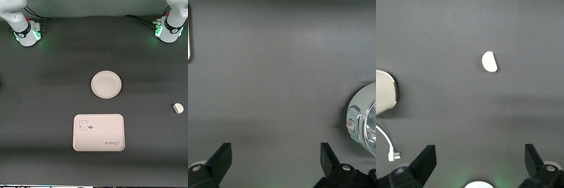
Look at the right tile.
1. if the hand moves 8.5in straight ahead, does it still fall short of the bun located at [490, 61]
yes
